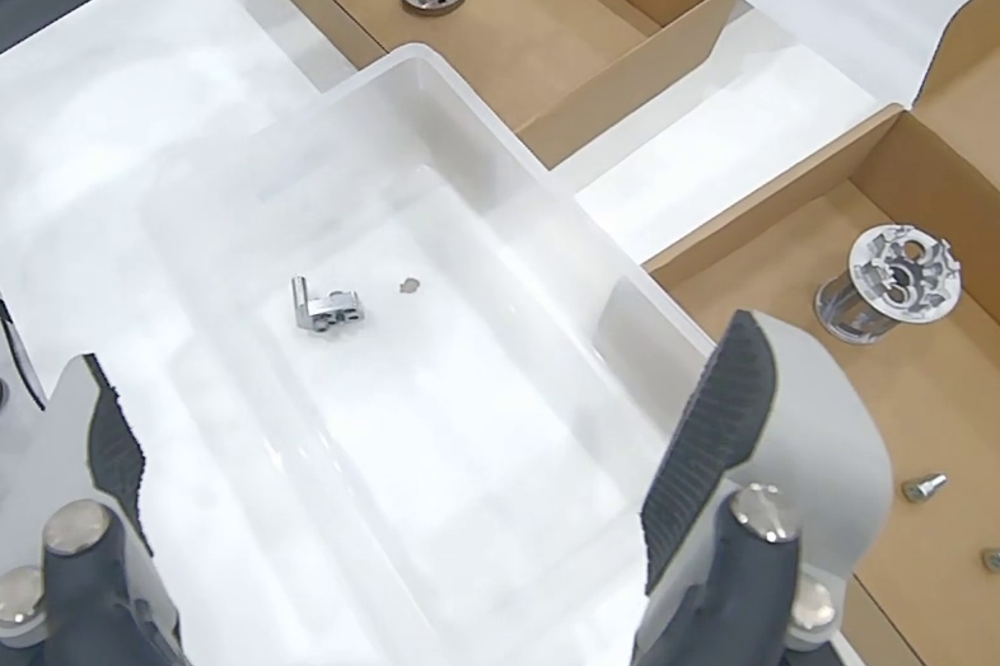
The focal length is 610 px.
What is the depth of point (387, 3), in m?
0.495
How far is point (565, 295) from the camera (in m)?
0.381
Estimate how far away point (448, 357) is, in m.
0.381
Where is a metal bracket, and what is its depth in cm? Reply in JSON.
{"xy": [326, 308], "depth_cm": 38.0}
